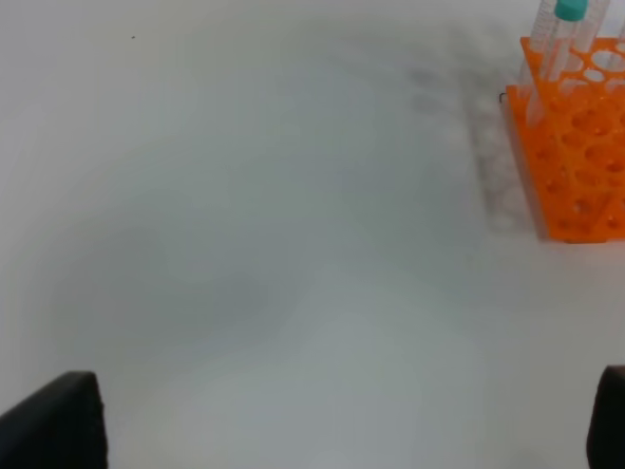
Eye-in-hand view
How far is it from the fingertips to the rack located at <597, 149>? Answer in cm.
=> approximately 42.0 cm
